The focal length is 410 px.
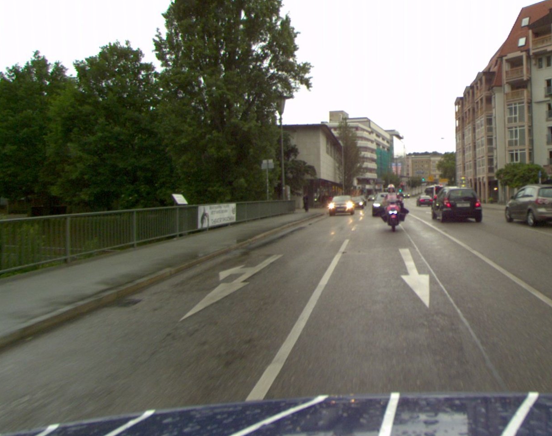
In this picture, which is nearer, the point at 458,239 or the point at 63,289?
the point at 63,289

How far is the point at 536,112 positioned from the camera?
133ft

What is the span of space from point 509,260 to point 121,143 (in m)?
28.4

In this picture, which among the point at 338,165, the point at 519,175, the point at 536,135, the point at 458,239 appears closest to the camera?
the point at 458,239

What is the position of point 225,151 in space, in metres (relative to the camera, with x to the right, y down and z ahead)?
(-2.94, -4.43, 28.90)

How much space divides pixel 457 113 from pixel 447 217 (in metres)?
61.2

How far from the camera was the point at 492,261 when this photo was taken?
748cm

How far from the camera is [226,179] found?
31.2 meters

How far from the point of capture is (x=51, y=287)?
849 centimetres

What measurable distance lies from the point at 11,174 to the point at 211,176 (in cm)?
1308

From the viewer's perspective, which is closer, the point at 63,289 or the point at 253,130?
the point at 63,289

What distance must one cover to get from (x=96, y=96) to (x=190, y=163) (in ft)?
26.3

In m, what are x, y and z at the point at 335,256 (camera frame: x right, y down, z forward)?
(1.52, 0.95, 10.13)

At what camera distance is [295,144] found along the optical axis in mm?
45210

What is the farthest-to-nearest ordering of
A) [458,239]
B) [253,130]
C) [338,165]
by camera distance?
[338,165] > [253,130] > [458,239]

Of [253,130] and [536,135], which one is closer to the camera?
[253,130]

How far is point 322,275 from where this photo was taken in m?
8.11

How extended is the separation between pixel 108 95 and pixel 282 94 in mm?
11642

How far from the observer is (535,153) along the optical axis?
4106 centimetres

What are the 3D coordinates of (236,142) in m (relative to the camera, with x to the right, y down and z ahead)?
(-2.57, -5.78, 32.99)

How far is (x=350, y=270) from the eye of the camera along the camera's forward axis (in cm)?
820

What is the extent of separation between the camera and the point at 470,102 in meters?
56.7

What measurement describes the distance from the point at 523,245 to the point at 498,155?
150ft
